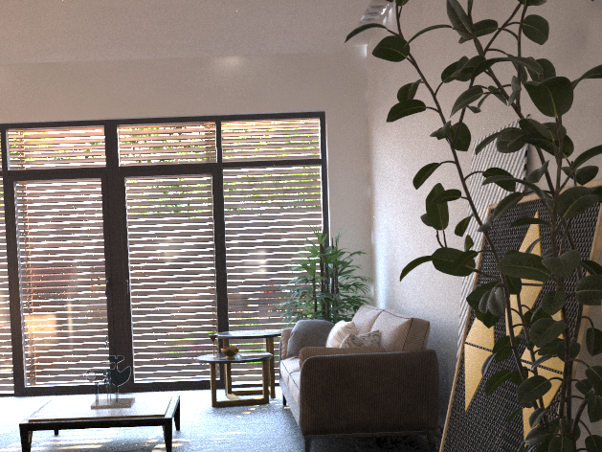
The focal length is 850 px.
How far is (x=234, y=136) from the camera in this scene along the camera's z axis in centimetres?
920

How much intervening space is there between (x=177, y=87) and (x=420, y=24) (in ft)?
10.2

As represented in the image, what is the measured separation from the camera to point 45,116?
885cm

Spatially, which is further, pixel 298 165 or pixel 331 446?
pixel 298 165

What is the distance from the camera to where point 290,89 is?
29.8 ft

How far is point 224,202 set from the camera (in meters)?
9.15

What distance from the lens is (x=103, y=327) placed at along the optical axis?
8969 millimetres

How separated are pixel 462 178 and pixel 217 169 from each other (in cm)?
588

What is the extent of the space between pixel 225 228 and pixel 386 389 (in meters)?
3.90

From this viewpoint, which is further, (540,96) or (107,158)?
(107,158)

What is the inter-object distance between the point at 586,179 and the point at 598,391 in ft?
2.50

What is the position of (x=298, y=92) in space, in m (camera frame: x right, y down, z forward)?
(-0.04, -1.39, 9.10)

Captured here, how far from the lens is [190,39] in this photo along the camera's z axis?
26.3 ft

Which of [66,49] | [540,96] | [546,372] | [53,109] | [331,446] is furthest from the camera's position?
[53,109]

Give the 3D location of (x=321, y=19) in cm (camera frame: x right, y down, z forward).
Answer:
(16, -178, 765)

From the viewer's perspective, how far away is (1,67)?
8.84m

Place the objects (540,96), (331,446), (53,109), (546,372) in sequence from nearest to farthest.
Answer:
(540,96), (546,372), (331,446), (53,109)

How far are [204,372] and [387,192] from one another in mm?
2768

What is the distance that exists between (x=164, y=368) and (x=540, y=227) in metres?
5.77

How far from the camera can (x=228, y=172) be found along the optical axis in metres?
9.17

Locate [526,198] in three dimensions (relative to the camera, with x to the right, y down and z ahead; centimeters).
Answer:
(110, -13, 430)

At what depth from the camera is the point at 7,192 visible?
8.87 meters

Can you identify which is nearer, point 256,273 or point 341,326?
point 341,326
